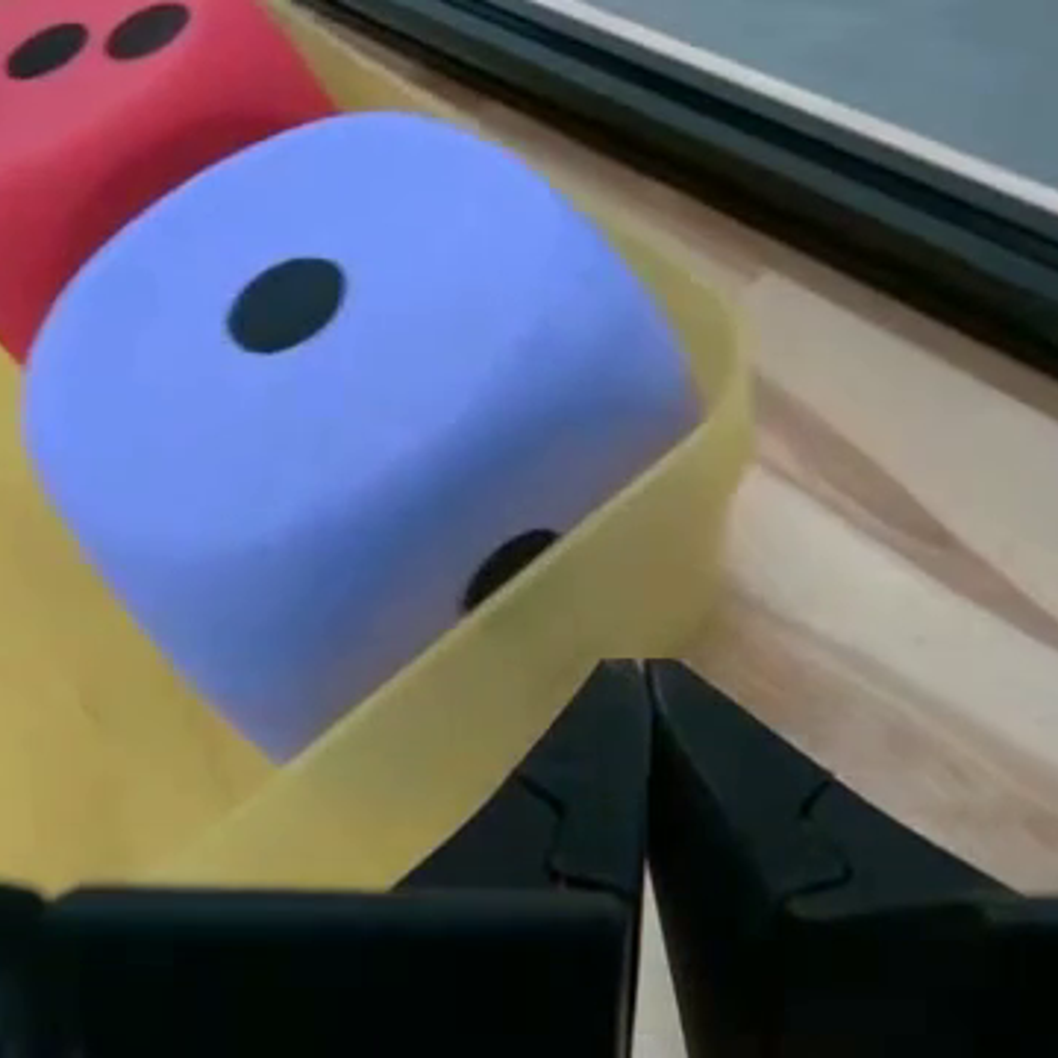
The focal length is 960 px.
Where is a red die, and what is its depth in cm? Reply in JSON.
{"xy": [63, 107], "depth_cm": 17.2}
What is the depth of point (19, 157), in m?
0.167
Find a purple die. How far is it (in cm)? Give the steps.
Location: (357, 365)
Edges: (105, 576), (565, 200)
Size in pixels = sqrt((565 - 105)^2 + (576 - 200)^2) = 594 px
Physical size ≈ 7.9 cm
Depth = focal length * physical size / size in pixels = 960 * 7.9 / 594 = 12.8 cm
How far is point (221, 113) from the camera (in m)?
0.171
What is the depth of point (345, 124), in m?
0.152
